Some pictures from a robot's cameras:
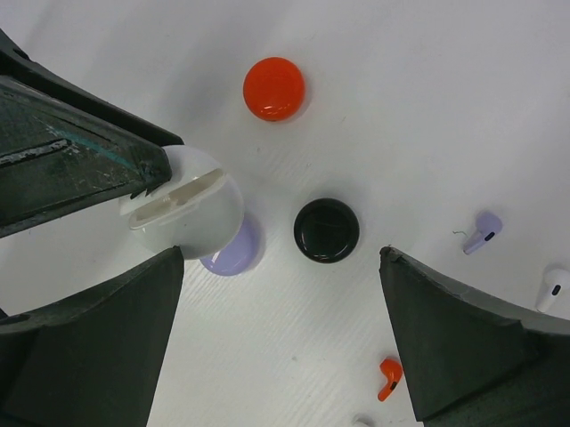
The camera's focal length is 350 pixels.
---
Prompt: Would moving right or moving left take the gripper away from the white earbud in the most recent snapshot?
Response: left

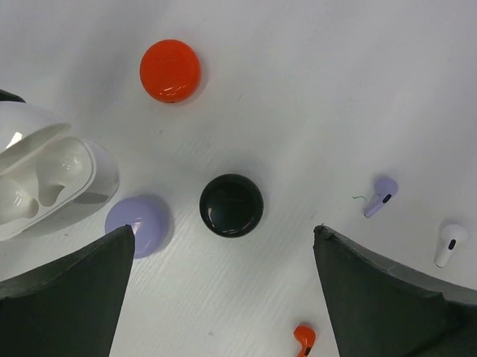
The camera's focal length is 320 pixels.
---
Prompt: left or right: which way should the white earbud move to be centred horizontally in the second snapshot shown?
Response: left

